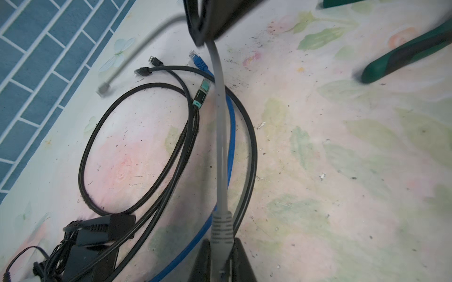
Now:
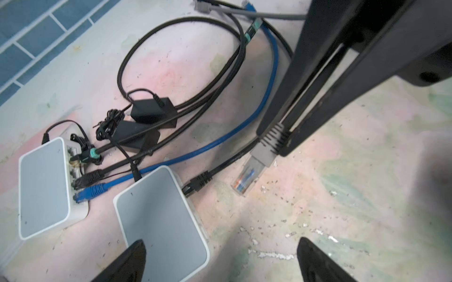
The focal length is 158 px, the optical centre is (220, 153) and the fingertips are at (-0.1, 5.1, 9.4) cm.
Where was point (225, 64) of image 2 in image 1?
[178, 142]
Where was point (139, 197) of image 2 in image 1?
out of view
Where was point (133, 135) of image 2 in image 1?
[80, 273]
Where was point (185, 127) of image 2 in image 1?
[141, 242]
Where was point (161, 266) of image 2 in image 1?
out of view
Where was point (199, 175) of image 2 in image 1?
out of view
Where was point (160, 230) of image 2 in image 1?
out of view
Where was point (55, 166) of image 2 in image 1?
out of view
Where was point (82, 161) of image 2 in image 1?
out of view
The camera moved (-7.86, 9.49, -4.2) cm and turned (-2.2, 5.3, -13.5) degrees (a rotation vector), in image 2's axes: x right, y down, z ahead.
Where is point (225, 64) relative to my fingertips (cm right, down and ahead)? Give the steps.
Match in image 1: (178, 142)
Lens distortion: small, but non-square pixels can throw off triangulation
Estimated depth ~ 25.2 cm
Right of the camera ~ 0.9 cm
Down from the camera ~ -13.3 cm
From the fingertips = (right, down, depth) - fingertips = (0.9, -13.3, 25.2) - (-0.1, 5.1, 9.4) = (1.0, -18.4, 15.8) cm
Would closing now pinch that exact spot? no
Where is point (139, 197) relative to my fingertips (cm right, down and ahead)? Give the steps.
Match in image 1: out of view, so can't triangulate
Estimated depth ~ 17.1 cm
Right of the camera ~ -8.6 cm
Down from the camera ~ 4.3 cm
From the fingertips = (right, down, depth) - fingertips = (-8.6, 4.3, 17.1) - (-0.1, 5.1, 9.4) = (-8.5, -0.8, 7.7) cm
Would closing now pinch that exact spot? no
